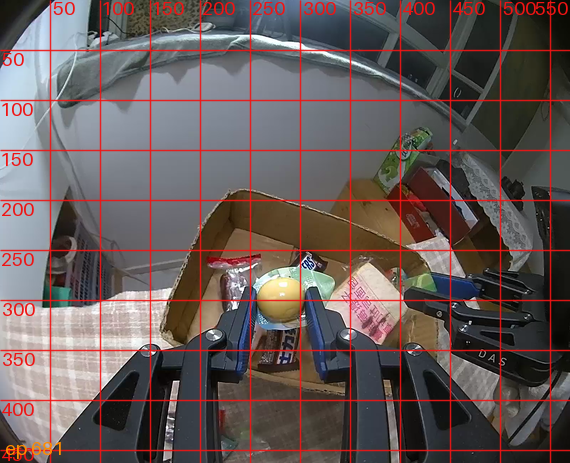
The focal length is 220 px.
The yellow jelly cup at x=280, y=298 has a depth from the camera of 0.110 metres.
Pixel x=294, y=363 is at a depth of 0.184 metres.
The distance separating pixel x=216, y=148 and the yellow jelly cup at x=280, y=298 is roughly 0.518 metres.
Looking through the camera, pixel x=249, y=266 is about 0.208 metres away.
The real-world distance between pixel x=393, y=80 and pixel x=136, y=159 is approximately 0.768 metres.
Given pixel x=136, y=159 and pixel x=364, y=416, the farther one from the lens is pixel x=136, y=159.
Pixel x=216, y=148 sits 0.523 metres from the camera.
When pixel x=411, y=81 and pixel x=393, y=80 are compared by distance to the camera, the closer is pixel x=393, y=80.
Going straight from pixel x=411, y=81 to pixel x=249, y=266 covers 1.990 metres.
